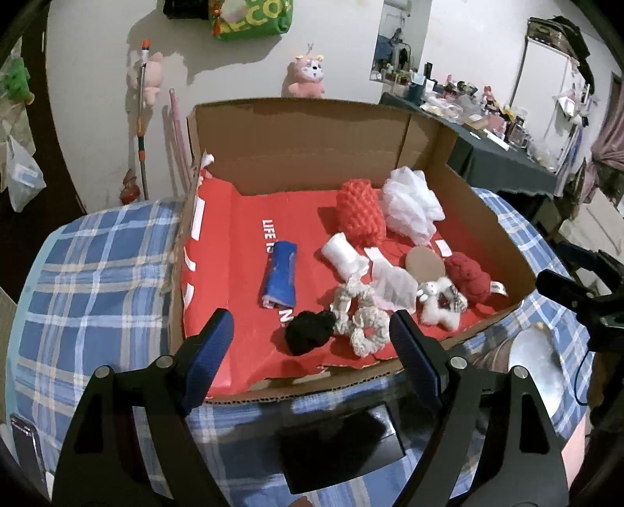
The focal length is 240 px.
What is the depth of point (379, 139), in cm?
30.2
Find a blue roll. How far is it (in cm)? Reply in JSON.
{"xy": [279, 273], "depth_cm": 22.0}
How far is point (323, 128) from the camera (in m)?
0.275
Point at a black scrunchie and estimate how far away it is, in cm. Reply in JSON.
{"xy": [310, 331], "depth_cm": 17.1}
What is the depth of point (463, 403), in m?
0.048
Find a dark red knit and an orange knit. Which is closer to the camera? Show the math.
Dark red knit: pixel (468, 277), depth: about 23.0 cm
Orange knit: pixel (360, 213), depth: about 25.3 cm
Compare the depths: 23.0 < 25.3
Closer to the camera: dark red knit
